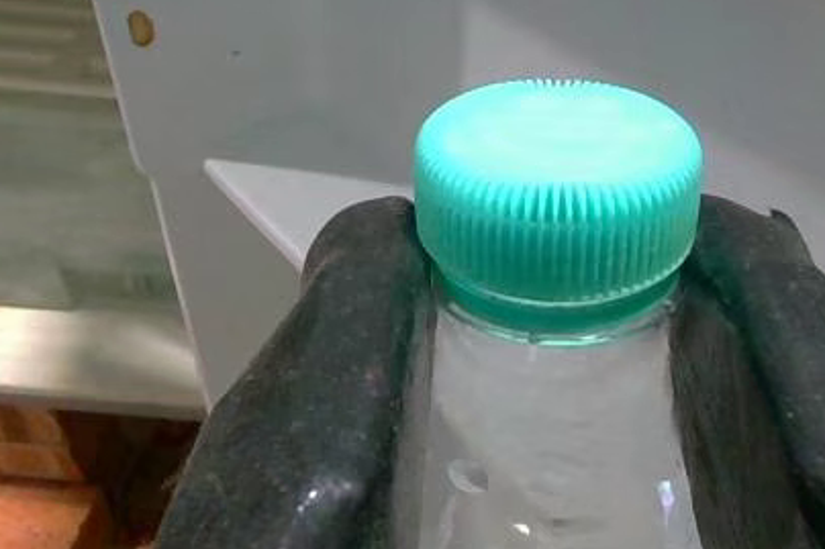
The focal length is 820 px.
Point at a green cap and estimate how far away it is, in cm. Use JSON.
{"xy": [554, 198], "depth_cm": 7.2}
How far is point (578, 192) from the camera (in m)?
0.072
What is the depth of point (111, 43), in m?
0.315
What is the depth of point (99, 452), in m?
0.826
